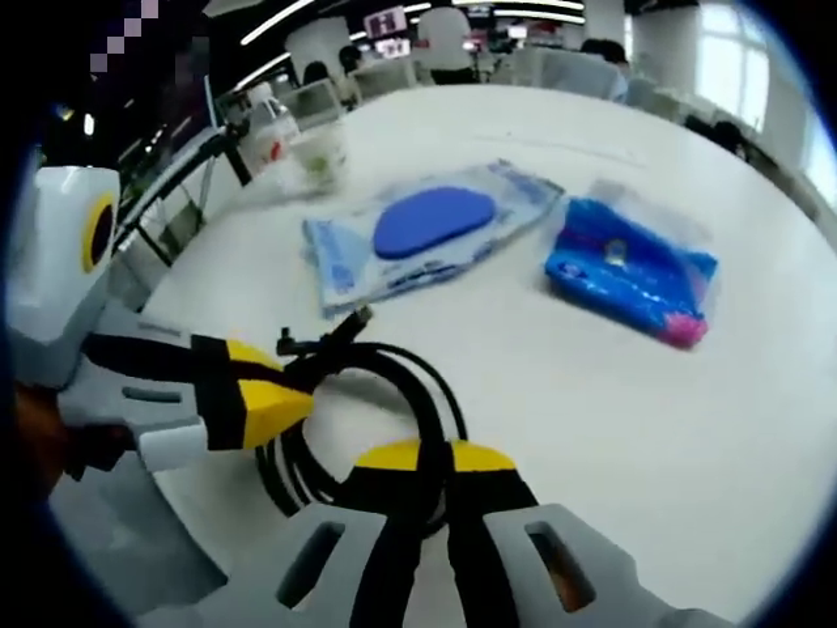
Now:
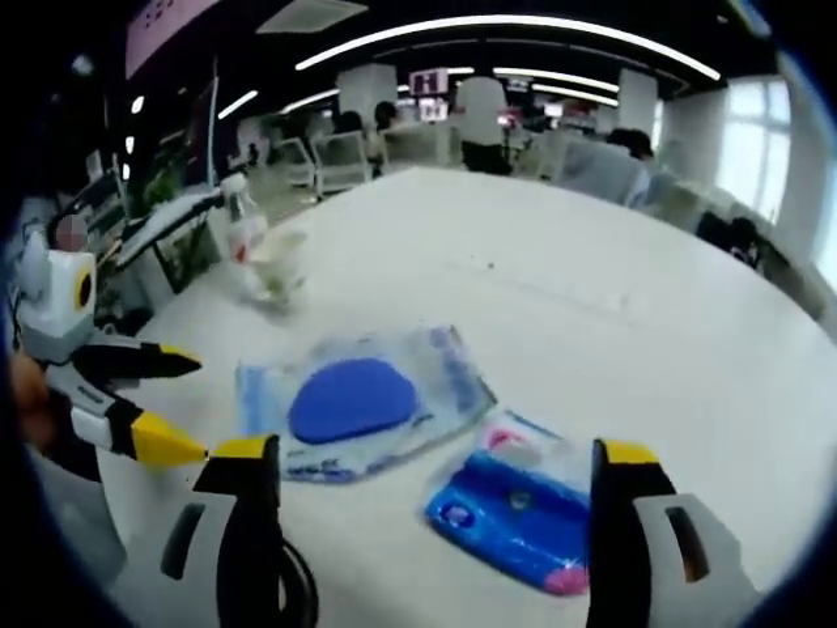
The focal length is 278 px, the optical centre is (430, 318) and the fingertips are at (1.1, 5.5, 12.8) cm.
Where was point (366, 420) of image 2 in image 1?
[456, 224]
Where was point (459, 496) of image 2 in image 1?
[567, 256]
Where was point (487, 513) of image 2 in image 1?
[595, 266]
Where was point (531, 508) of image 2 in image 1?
[627, 261]
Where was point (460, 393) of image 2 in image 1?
[529, 194]
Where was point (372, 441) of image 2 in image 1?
[465, 239]
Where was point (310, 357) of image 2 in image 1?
[378, 200]
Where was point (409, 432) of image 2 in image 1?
[499, 224]
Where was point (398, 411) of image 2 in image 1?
[483, 213]
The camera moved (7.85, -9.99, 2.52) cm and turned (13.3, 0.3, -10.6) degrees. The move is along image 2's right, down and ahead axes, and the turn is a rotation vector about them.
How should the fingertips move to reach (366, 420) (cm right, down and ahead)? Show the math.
Same point in image 1: (456, 224)
Lens distortion: too large to triangulate
Depth by eye ≈ 20.1 cm
Right of the camera ≈ -5.0 cm
Down from the camera ≈ 7.9 cm
From the fingertips = (right, down, depth) − fingertips = (-5.0, 7.9, 20.1) − (1.1, 5.5, 12.8) = (-6.1, 2.4, 7.3) cm
Between the fingers? no
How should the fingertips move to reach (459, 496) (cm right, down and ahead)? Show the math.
Same point in image 1: (567, 256)
Lens distortion: too large to triangulate
Depth by eye ≈ 15.2 cm
Right of the camera ≈ 1.9 cm
Down from the camera ≈ 11.5 cm
From the fingertips = (right, down, depth) − fingertips = (1.9, 11.5, 15.2) − (1.1, 5.5, 12.8) = (0.8, 6.0, 2.4) cm
Between the fingers? no
